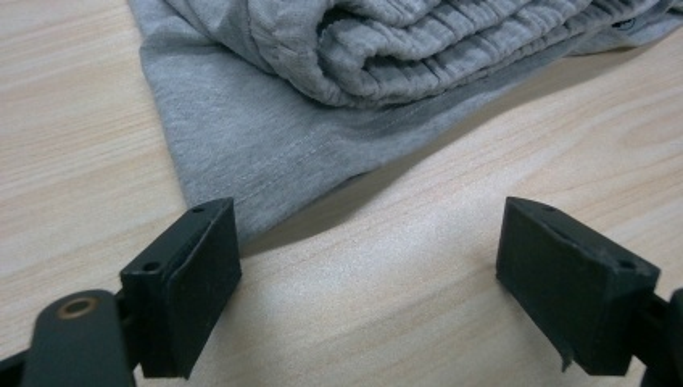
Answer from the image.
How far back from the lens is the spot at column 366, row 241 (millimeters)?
Close to 105 millimeters.
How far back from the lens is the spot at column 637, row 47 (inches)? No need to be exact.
I'd estimate 6 inches.
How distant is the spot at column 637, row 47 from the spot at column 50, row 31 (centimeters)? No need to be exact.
26 centimeters or so.
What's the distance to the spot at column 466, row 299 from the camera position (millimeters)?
Estimated at 97 millimeters.
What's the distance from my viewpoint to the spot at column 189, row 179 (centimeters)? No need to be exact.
That's 11 centimeters.
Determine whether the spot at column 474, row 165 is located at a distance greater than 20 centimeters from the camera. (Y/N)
N
